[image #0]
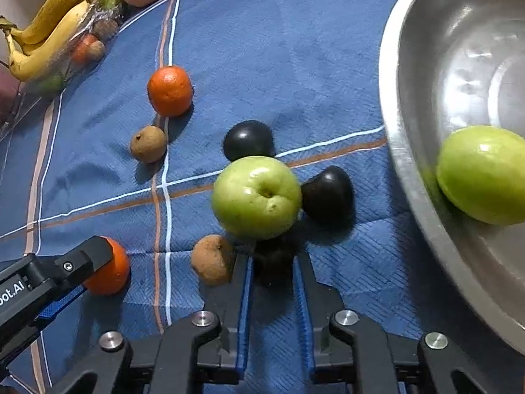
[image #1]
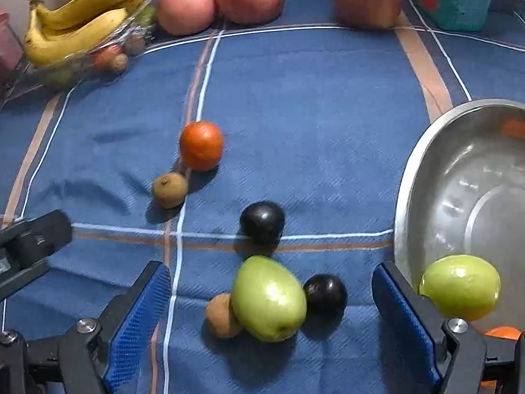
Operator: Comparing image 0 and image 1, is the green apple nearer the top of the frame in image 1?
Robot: No.
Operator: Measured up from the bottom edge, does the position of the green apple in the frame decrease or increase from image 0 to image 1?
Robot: Decrease.
